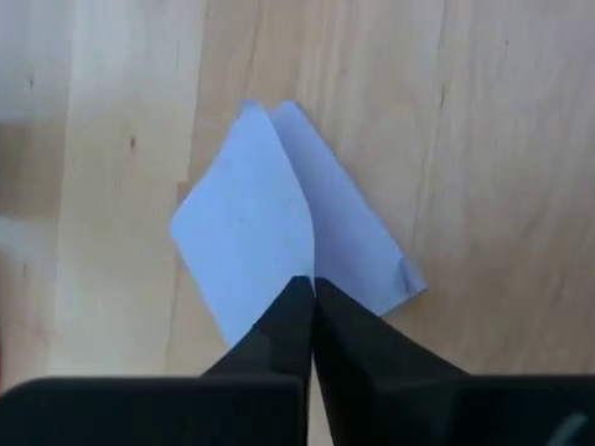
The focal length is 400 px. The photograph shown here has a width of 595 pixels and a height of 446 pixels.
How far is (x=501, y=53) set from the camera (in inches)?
4.46

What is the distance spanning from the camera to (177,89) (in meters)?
0.169

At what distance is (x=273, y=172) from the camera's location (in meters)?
0.142

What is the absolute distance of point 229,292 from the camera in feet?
0.504

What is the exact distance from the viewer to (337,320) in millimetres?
79

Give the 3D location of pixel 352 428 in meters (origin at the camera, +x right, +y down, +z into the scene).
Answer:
(0.009, 0.035, 0.069)

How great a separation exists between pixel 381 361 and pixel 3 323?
264mm

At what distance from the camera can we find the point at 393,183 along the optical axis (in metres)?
0.127

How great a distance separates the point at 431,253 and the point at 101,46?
183 mm

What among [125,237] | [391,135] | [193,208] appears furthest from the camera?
[125,237]

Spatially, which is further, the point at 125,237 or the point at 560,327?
the point at 125,237

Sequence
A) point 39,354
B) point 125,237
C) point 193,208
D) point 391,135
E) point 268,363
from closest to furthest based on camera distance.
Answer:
point 268,363, point 391,135, point 193,208, point 125,237, point 39,354

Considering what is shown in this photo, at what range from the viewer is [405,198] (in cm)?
12.5

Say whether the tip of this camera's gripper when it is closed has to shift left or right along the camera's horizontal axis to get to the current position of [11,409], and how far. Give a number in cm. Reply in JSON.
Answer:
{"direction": "left", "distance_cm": 3.0}

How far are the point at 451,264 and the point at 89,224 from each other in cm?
16.9

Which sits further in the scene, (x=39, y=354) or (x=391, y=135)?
(x=39, y=354)

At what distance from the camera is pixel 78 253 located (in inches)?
7.89

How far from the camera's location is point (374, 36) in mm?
130

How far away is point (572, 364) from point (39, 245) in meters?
0.245

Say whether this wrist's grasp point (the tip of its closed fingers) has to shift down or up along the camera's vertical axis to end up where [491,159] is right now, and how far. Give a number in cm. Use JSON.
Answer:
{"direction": "up", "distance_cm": 3.8}

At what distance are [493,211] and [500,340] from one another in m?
0.036

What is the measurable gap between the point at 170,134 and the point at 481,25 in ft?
0.399

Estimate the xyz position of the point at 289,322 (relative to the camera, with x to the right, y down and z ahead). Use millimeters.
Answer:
(-2, 19, 78)

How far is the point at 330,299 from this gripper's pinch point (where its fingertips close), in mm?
19

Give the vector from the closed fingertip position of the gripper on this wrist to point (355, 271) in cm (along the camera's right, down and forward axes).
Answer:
(1.5, -0.4, 2.1)

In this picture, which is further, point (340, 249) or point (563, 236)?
point (340, 249)

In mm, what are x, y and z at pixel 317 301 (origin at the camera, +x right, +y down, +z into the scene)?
(4, 18, 90)
